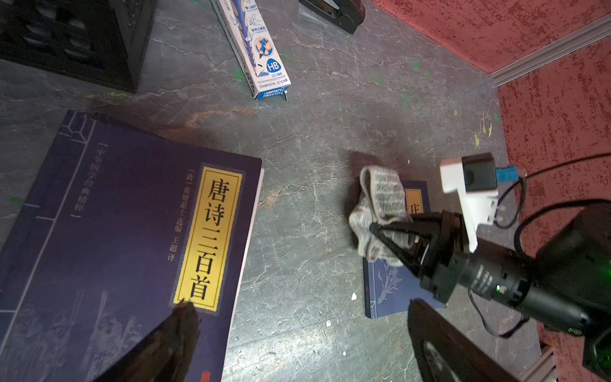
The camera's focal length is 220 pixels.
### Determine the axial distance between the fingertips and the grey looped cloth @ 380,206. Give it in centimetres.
17.9 centimetres

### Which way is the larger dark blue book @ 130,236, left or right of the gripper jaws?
Left

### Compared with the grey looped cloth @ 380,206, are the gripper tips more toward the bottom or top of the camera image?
Bottom

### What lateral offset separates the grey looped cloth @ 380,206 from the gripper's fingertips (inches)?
Right by 4.0 inches

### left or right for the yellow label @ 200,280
Left

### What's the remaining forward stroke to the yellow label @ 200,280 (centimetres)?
4.5 centimetres

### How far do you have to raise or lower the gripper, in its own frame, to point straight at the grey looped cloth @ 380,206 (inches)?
Down by 2.2 inches

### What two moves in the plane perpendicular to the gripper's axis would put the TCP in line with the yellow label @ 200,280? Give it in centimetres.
Left by 7.2 centimetres, down by 3.4 centimetres

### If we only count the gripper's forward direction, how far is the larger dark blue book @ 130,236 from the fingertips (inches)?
2.1 inches

